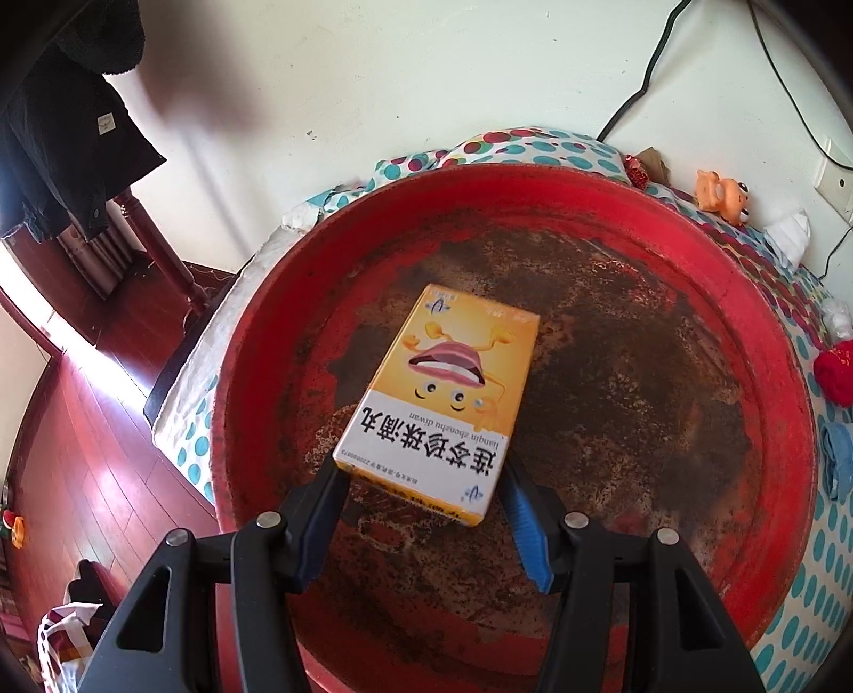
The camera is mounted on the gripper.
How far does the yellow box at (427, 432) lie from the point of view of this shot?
Roughly 10 centimetres from the viewpoint.

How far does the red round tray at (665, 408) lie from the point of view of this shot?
Roughly 14 centimetres from the viewpoint.

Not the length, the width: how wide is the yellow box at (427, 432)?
Around 5 centimetres across.

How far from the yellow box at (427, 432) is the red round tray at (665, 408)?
About 13 centimetres, straight-line.

